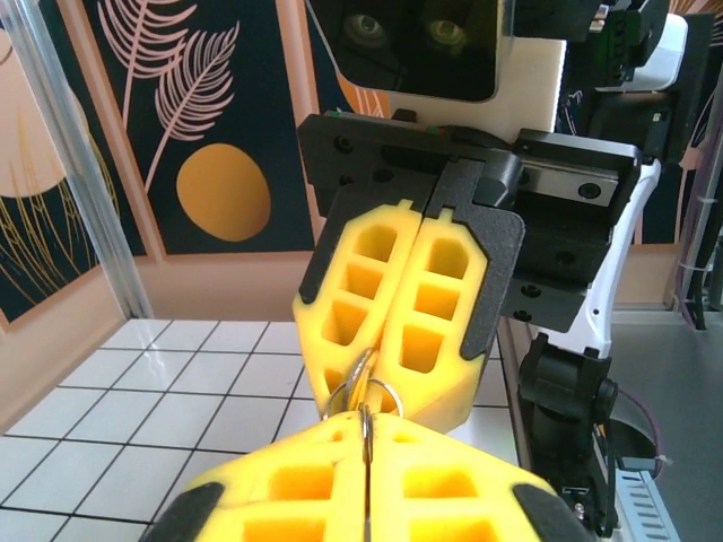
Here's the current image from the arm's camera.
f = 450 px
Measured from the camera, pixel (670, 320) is 70 cm away.
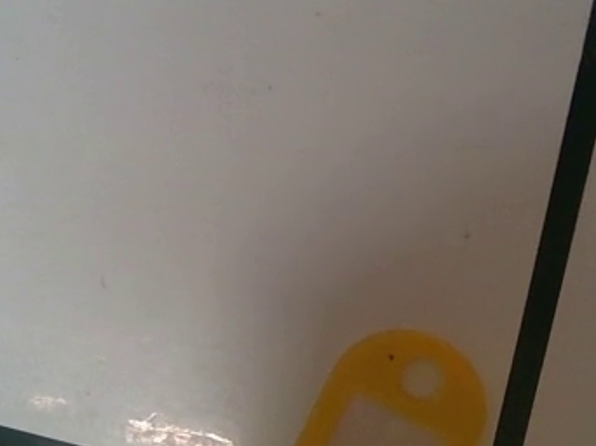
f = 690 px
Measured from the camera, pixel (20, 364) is 11 cm away.
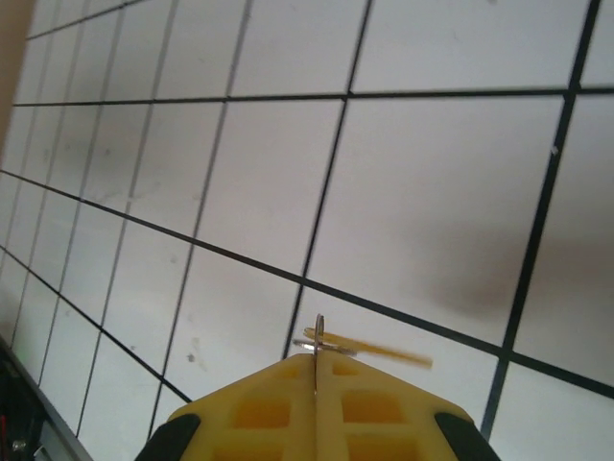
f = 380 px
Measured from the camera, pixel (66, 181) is 41 cm away.
